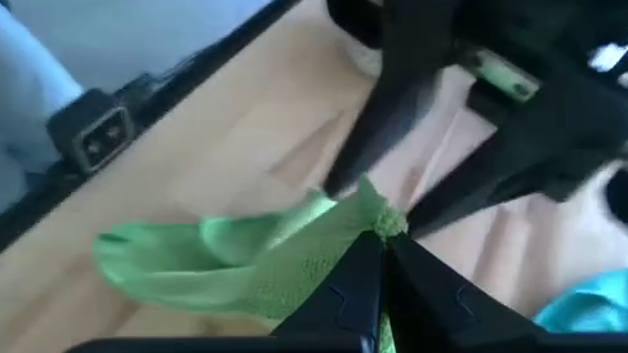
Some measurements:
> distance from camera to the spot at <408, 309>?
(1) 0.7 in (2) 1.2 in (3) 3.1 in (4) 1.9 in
3
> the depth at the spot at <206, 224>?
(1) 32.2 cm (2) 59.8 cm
1
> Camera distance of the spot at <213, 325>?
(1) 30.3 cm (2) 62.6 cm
1
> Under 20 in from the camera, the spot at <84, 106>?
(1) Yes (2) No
1
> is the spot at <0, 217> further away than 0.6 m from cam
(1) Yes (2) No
2
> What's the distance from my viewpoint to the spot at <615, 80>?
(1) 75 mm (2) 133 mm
2
